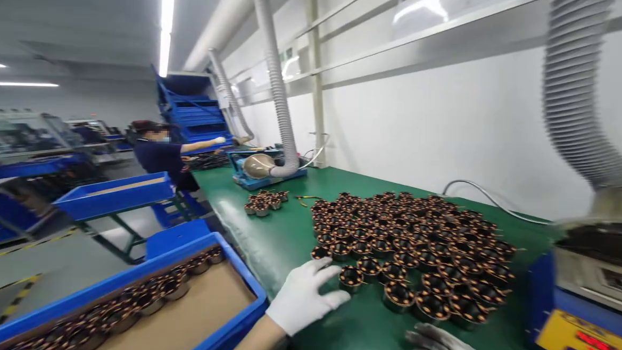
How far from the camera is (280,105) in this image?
0.859 metres

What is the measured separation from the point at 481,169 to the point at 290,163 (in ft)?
3.332

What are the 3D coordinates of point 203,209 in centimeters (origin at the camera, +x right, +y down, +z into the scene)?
(-122.6, 53.3, 196.2)

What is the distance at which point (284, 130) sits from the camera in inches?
33.95

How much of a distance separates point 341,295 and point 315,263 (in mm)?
80

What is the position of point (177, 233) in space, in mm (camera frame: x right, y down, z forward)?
(-779, 455, 1001)

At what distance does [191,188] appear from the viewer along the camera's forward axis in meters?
2.062

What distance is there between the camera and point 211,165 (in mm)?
1453

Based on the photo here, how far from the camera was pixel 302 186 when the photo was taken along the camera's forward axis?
113.8cm

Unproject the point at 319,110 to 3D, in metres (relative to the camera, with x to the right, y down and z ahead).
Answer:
(0.050, -0.500, 1.007)

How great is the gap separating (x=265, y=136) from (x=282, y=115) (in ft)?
3.491

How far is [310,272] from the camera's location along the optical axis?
0.996ft

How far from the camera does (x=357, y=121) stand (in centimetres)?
98.5

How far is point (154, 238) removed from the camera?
1002 mm

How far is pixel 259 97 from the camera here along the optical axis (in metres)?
1.612
